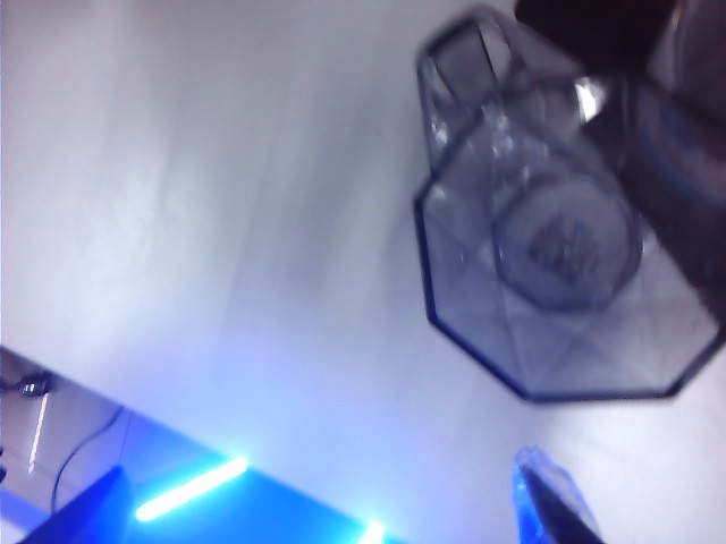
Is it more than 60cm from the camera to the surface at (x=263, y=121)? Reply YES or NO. NO
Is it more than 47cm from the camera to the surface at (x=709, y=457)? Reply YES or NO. NO
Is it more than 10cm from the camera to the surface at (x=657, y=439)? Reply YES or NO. YES
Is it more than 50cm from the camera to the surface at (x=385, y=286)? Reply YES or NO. NO
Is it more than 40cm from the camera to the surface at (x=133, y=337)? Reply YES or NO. NO
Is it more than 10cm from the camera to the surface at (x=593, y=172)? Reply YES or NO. YES
